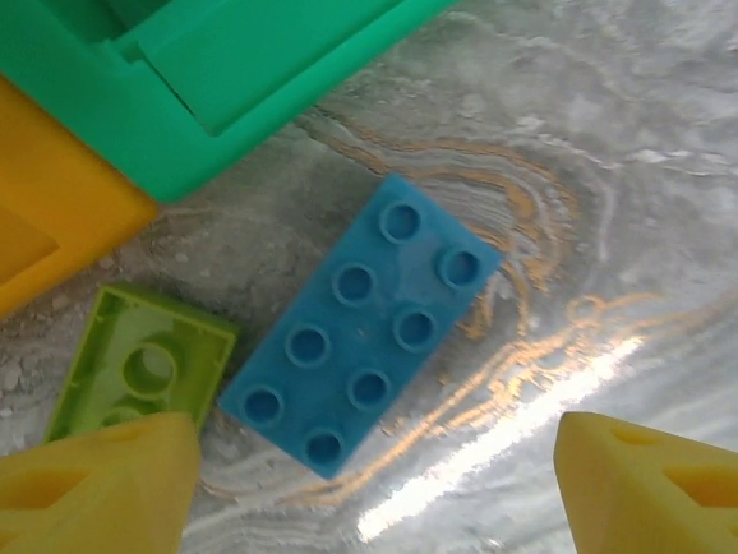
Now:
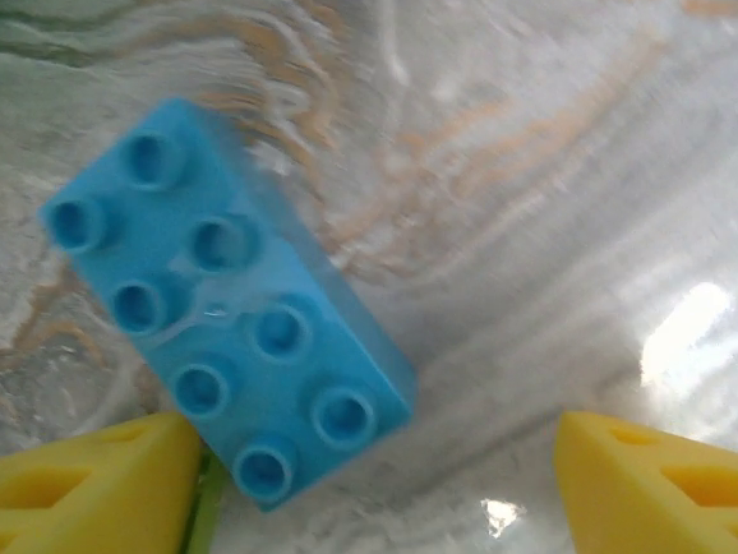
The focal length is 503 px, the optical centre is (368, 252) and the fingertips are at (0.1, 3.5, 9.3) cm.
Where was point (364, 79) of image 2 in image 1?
[579, 251]
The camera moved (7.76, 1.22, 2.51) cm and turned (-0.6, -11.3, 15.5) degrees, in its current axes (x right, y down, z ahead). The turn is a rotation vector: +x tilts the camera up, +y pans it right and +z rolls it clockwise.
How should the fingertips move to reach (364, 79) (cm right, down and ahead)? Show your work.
Same point in image 1: (579, 251)
Lens distortion: small
With the camera's turn undone = (579, 251) rotated by (0.6, 11.3, -15.5) degrees = (697, 168)
Shift in x = 697 − 364 = 333 px
Pixels from centre = 697 − 368 = 329 px
Depth = (focal length × move right − pixels from centre × move ahead) / shift = (503 × 7.76 − 329 × 2.51) / 333 = (3903.28 − 825.79) / 333 = 3077.49 / 333 = 9.2 cm
Right of the camera = (x − centre x) × depth / focal length = (364 − 368) × 9.2 / 503 = -0.1 cm
Down from the camera = (y − centre y) × depth / focal length = (79 − 252) × 9.2 / 503 = -3.2 cm
Offset = (right, down, depth) − fingertips = (-0.1, -3.2, 9.2) − (0.1, 3.5, 9.3) = (-0.2, -6.7, -0.1) cm
If I closed now, would that point be between the fingertips? no
